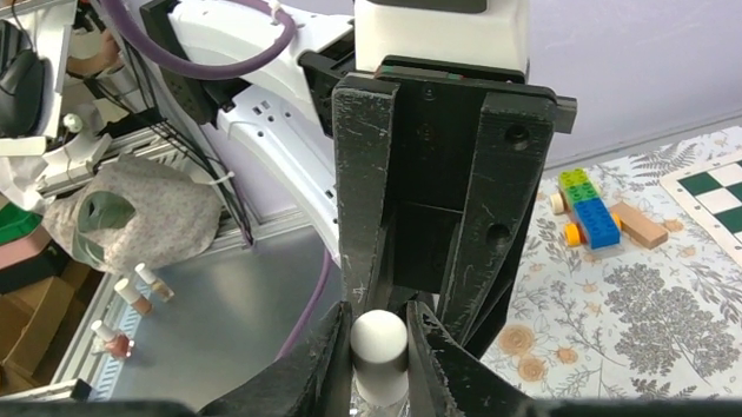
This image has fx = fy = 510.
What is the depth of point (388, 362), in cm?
13.0
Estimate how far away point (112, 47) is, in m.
0.666
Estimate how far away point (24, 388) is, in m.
1.810
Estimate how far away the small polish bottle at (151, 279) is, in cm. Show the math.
Physical size ≈ 7.2 cm
Edge pixels: (137, 265), (170, 298)
Apparent size = √((170 − 137)² + (298 − 265)²) = 47 px
Distance = focal length × physical size / apparent size = 510 × 7.2 / 47 = 78.1 cm
